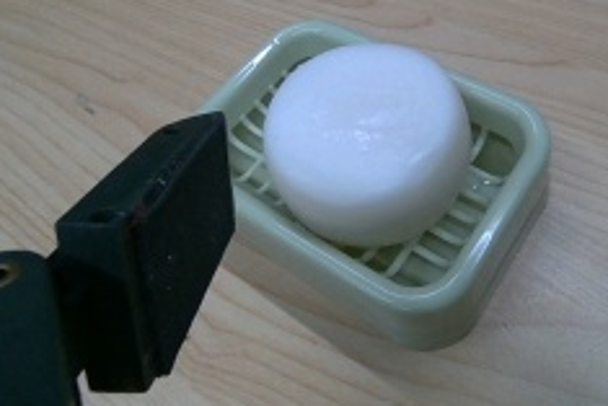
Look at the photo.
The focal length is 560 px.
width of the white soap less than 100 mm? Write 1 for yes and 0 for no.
1
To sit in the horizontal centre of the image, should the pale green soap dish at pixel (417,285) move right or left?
Left.
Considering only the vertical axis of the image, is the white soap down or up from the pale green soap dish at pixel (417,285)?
Up.
